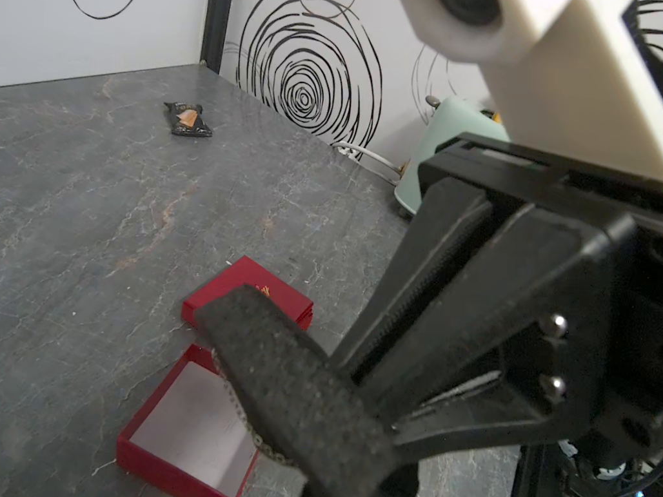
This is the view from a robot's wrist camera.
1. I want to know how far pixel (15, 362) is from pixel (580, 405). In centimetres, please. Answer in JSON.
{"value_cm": 34.8}
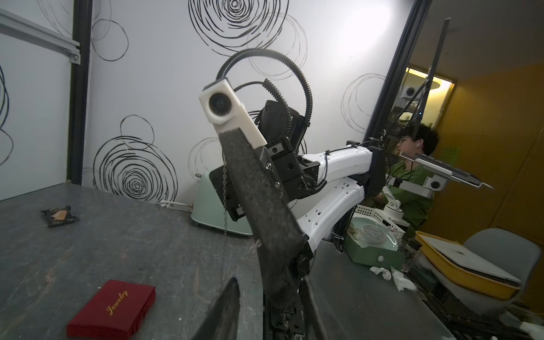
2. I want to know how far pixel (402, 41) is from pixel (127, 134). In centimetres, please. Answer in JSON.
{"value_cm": 99.7}
